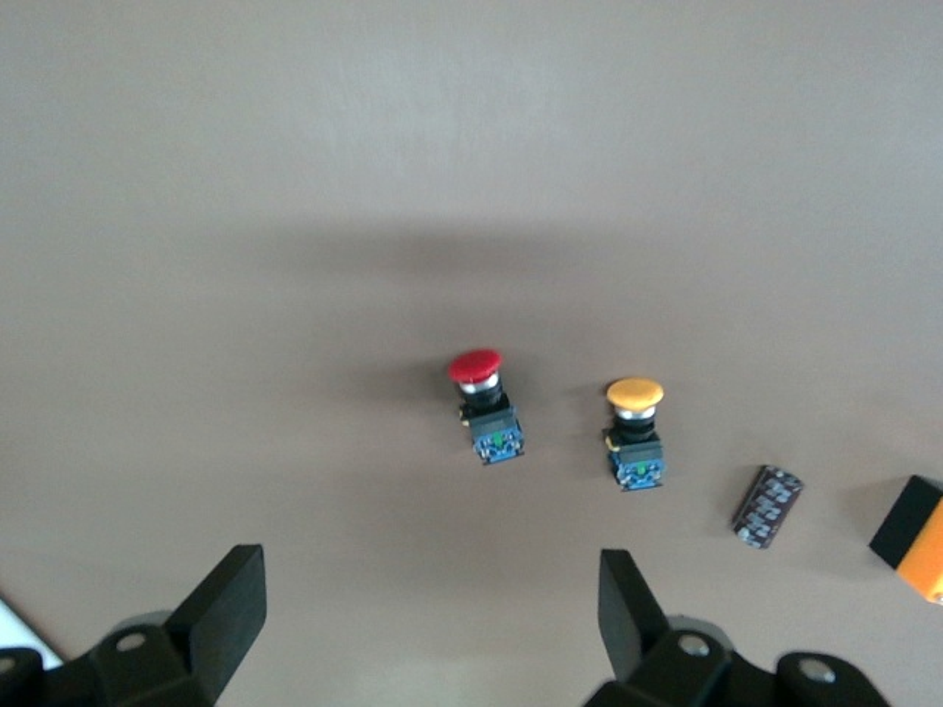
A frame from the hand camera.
Question: How long is the dark cylinder physically?
1: 13 cm
2: 53 cm
3: 6 cm
4: 26 cm
Answer: 3

Question: distance camera the dark cylinder
1: 23 cm
2: 88 cm
3: 44 cm
Answer: 3

